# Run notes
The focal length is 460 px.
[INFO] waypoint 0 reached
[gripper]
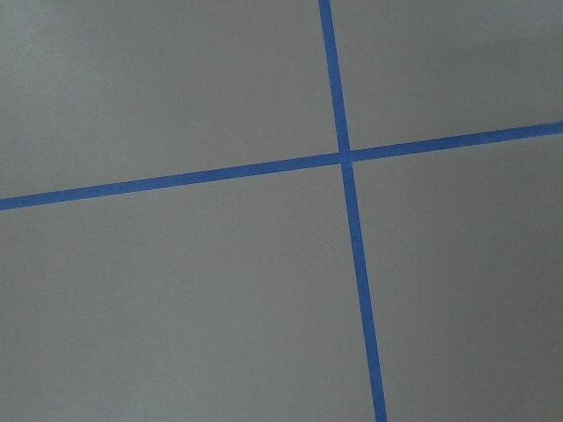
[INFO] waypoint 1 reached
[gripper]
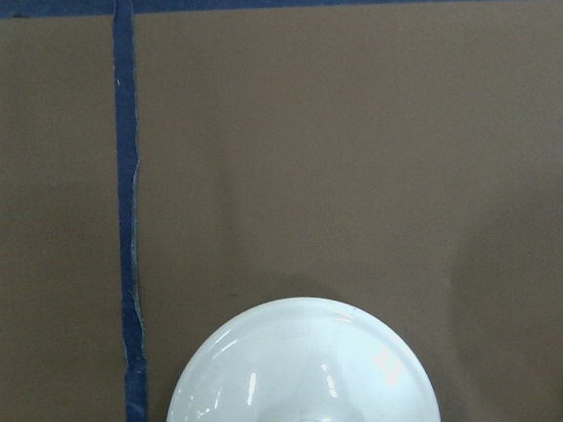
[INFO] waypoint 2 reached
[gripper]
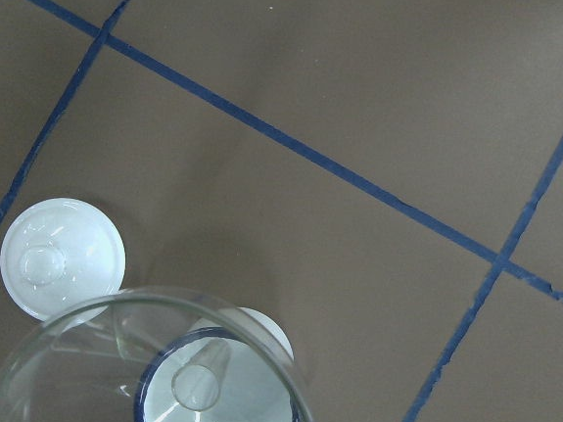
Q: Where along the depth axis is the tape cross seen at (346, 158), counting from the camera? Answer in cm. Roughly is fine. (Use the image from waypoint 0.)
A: About 39cm from the camera.
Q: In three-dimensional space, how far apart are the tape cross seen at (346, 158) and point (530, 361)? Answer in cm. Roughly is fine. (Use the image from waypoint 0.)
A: Best guess: 23cm.
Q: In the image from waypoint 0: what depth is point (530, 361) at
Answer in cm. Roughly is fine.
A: Roughly 38cm.
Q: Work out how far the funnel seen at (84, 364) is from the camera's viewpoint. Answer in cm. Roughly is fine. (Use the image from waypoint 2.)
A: 20cm or so.
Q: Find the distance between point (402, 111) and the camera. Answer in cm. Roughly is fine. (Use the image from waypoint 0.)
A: The camera is 39cm from point (402, 111).
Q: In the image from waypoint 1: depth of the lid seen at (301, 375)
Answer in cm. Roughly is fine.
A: The lid seen at (301, 375) sits about 18cm away.
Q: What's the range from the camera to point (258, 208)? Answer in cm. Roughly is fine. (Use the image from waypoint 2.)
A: That's 39cm.
